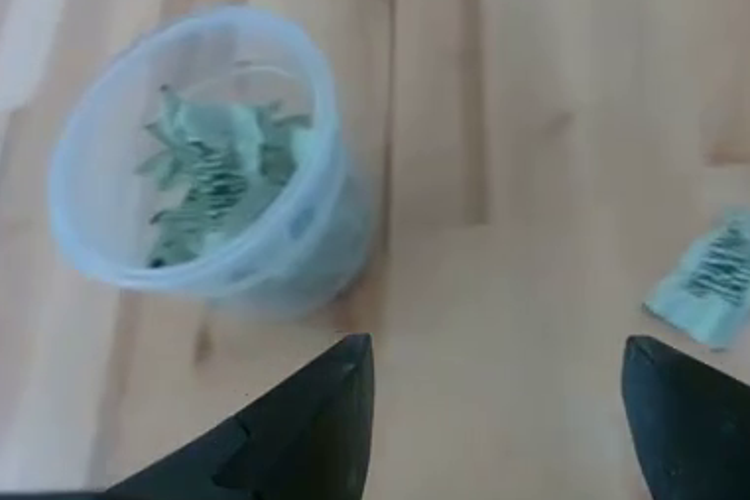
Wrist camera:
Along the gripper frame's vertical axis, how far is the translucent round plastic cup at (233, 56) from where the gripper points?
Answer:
up by 4.3 cm
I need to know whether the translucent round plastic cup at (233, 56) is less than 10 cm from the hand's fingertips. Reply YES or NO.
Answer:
NO
